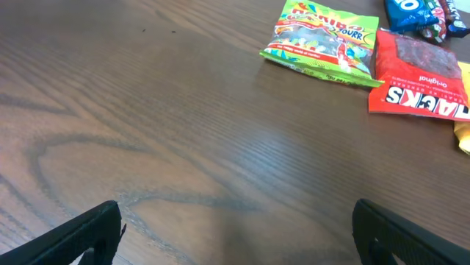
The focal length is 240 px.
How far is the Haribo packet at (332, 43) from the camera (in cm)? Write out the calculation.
True size: about 13.1 cm
Edge pixels: (273, 29), (372, 53)
Size in the image = sqrt((372 - 273)^2 + (53 - 29)^2) = 102 px
Distance from the camera = focal length * true size / size in the image = 240 * 13.1 / 102 = 30.8 cm
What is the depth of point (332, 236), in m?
0.194
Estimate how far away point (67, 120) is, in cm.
22.4
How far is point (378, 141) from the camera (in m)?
0.252
